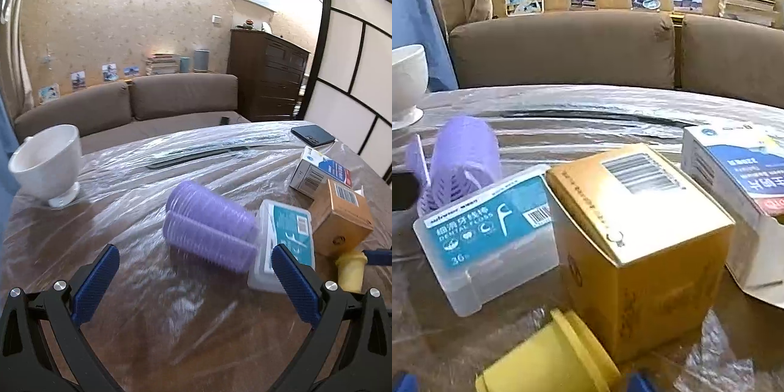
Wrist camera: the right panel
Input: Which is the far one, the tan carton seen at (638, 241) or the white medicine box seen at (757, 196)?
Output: It's the white medicine box.
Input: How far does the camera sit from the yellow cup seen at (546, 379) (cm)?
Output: 10.3cm, roughly.
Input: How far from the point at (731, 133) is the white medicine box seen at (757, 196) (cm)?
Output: Straight line: 5.2cm.
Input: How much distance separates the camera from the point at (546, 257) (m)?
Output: It's roughly 0.162m from the lens.
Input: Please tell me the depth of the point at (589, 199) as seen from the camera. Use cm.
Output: 12.4cm from the camera.
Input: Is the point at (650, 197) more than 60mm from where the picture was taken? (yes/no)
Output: Yes
